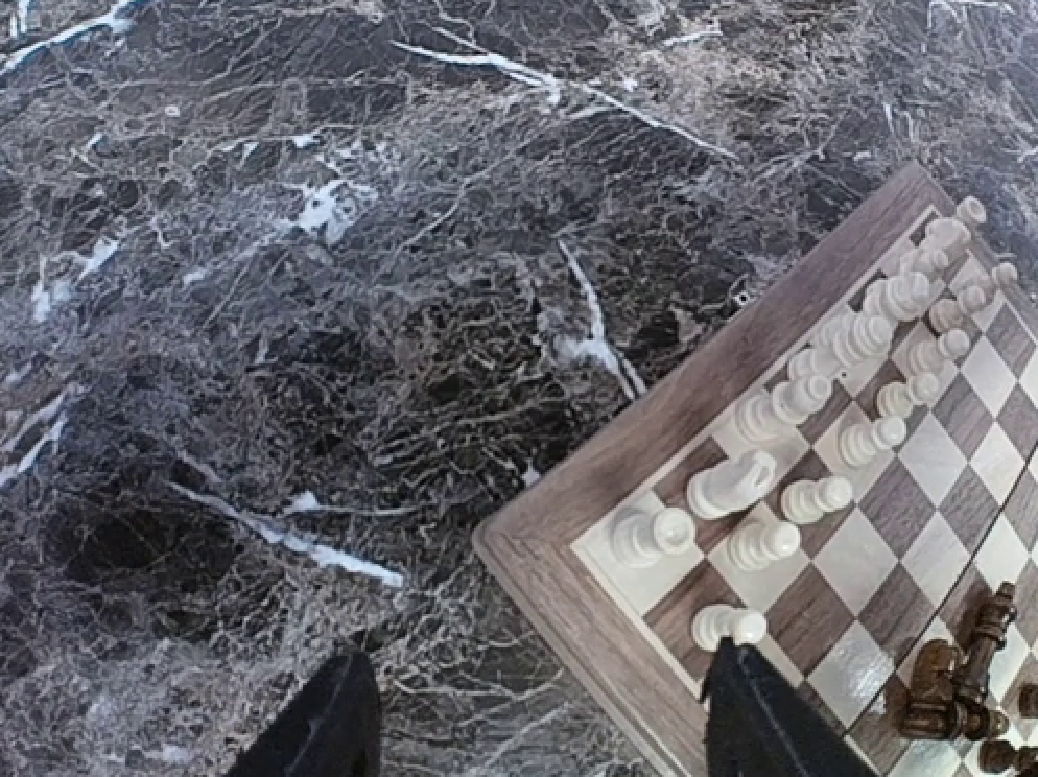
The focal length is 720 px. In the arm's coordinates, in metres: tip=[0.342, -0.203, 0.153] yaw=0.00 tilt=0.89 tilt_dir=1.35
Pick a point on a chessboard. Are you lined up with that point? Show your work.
Chessboard: at (997, 485)
Spot straight below the gripper: (435, 653)
Gap right in the picture ≈ 0.236 m
Gap up in the picture ≈ 0.049 m
Picture right, in the arm's axes = (cos(yaw), sin(yaw)) = (cos(0.00), sin(0.00)) = (1.000, 0.000)
Picture up, in the arm's axes = (-sin(yaw), cos(yaw)) = (0.000, 1.000)
Move = gap right × picture right + gap up × picture up = 0.236 × (1.000, 0.000) + 0.049 × (0.000, 1.000) = (0.236, 0.049) m
New position = tip + move = (0.342, -0.203) + (0.236, 0.049) = (0.578, -0.154) m
Distance to move = √(0.236² + 0.049²) = 0.241 m
Lined up (within 0.02 m)? 0.241 ≥ 0.02, so no
